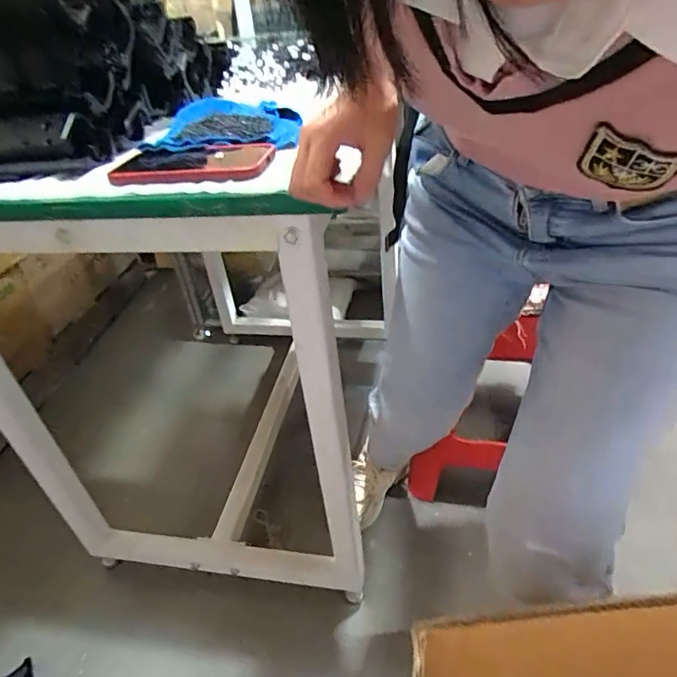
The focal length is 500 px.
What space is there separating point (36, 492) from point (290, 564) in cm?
89.7

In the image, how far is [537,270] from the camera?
0.473 meters

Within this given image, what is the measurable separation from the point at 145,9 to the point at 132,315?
4.520 feet

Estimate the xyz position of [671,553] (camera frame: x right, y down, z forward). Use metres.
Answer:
(0.702, 0.453, 1.057)

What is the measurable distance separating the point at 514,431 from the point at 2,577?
145.8cm

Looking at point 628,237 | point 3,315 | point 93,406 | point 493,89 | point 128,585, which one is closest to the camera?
point 493,89

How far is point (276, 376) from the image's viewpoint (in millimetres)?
1355

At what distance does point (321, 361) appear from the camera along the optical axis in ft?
1.884

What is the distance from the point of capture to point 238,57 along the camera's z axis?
2.765 ft

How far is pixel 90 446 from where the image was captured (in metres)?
1.606

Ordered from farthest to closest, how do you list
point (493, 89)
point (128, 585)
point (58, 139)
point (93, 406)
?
point (93, 406)
point (128, 585)
point (58, 139)
point (493, 89)

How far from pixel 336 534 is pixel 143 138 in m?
0.635

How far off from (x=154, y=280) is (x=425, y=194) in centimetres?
166.0

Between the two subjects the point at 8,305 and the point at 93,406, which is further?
the point at 93,406

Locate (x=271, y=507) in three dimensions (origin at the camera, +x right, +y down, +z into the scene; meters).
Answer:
(-0.152, 0.384, 1.138)

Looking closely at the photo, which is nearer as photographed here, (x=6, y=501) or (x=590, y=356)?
(x=590, y=356)

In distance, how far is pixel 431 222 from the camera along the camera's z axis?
21.59 inches

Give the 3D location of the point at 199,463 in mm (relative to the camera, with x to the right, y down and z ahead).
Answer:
(-409, 369, 1472)

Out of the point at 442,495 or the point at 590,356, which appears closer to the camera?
the point at 590,356

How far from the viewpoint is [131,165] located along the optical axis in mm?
530

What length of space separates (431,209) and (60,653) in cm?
100.6

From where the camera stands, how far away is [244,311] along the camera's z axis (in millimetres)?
1565

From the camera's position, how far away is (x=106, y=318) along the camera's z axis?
173.6 centimetres
